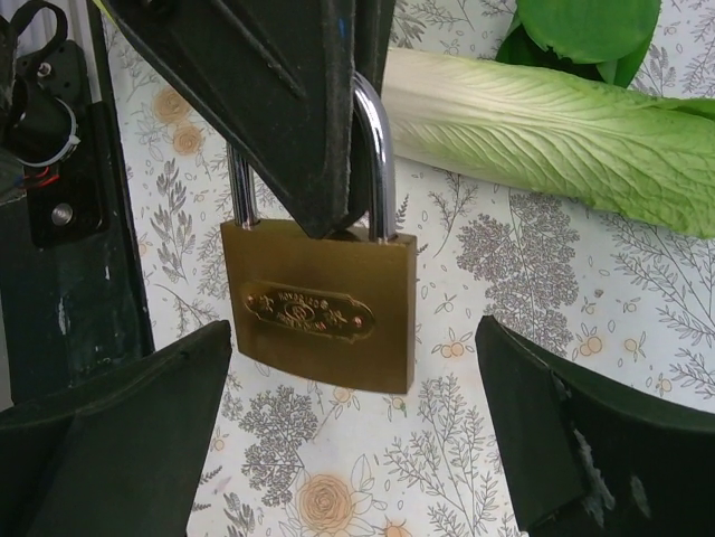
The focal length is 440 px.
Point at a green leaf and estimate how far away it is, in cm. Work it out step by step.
Pixel: (584, 30)
Edges: (526, 31), (651, 31)
Size in pixels = 651 - 526 = 125 px
Real size ≈ 8.3 cm
Distance from the camera = focal length * real size / size in pixels = 440 * 8.3 / 125 = 29.2 cm
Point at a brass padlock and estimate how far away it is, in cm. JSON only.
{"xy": [324, 308], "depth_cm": 13.1}
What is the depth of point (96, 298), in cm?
37.1
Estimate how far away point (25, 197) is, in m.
0.397
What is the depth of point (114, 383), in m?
0.091
